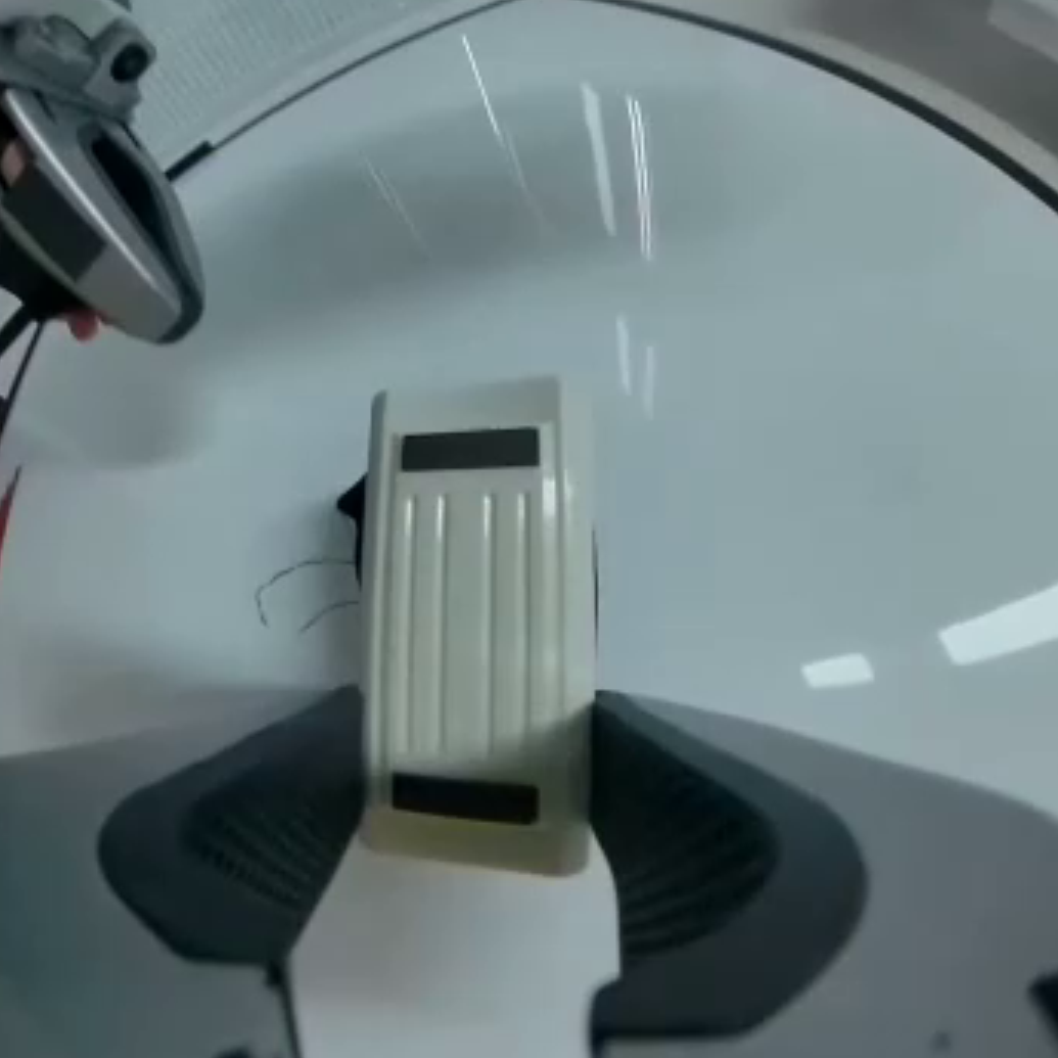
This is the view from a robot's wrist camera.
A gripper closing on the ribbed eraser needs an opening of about 1.9 in.
